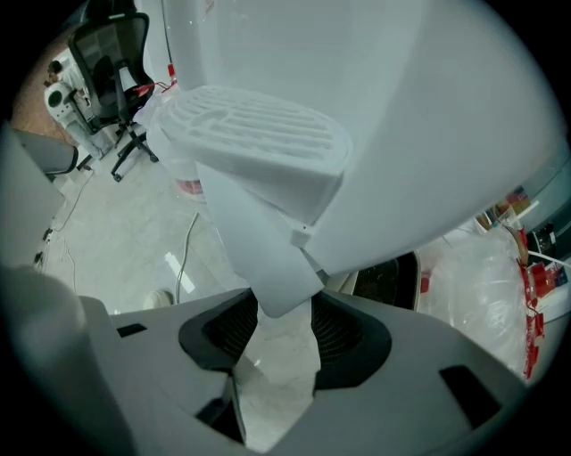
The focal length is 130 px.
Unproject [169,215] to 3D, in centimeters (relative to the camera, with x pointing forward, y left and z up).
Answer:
(51.3, 54.4, 4.5)

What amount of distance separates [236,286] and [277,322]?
0.180 metres

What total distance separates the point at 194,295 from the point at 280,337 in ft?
1.076

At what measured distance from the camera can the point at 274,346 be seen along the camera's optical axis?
0.337 metres

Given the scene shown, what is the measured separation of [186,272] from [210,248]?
0.134m

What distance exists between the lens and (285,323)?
1.225ft

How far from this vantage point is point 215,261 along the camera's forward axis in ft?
1.471

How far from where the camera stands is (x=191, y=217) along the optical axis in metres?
0.516

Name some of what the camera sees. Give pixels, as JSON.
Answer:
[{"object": "clear plastic bag", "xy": [482, 286]}, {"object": "drip tray", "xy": [260, 134]}, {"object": "white cabinet door", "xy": [260, 241]}]

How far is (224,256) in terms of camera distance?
0.458 metres

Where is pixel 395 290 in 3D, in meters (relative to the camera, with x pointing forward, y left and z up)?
(0.297, -0.311, -0.189)

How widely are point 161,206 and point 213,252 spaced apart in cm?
41.2

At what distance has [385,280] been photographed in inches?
12.47

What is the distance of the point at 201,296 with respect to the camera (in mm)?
391

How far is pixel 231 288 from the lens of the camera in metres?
0.411
